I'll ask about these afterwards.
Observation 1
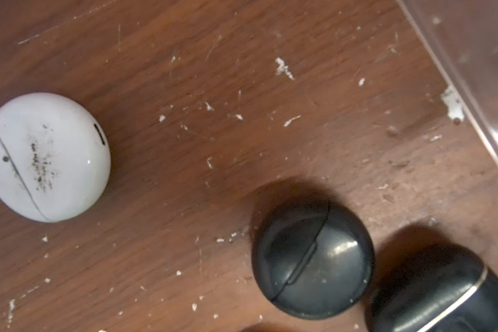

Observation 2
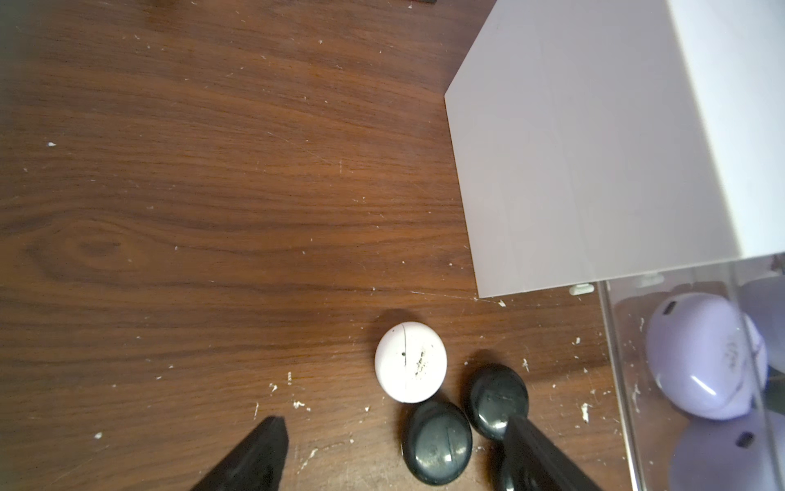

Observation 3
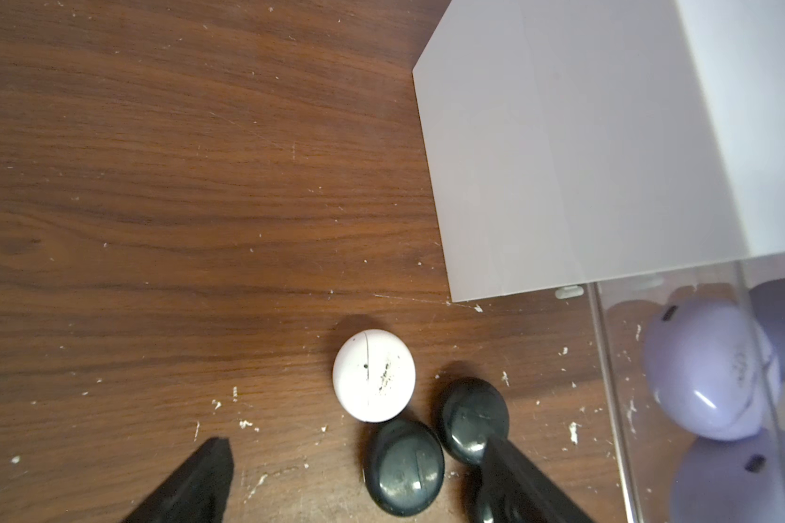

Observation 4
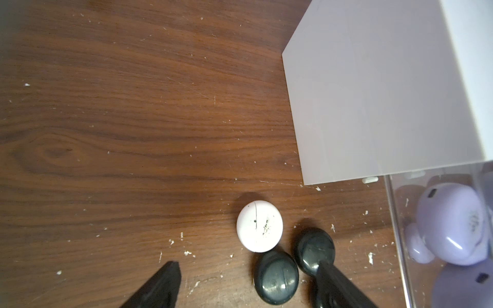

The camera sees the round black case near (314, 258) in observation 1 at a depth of 12.8 cm.
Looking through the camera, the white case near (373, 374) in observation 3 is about 17.9 cm away.
